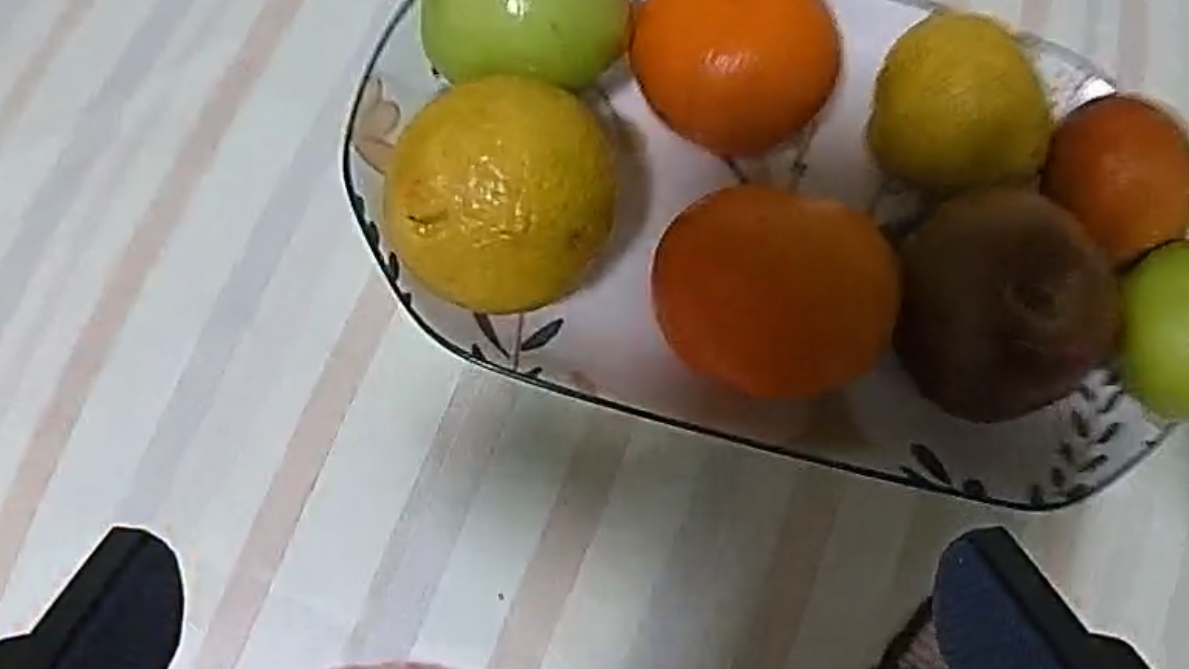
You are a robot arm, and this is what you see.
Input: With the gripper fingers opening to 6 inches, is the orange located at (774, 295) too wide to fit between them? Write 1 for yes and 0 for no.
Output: 0
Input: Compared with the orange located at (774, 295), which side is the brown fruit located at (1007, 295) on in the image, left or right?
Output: right
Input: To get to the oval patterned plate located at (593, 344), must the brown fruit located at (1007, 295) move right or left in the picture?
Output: left
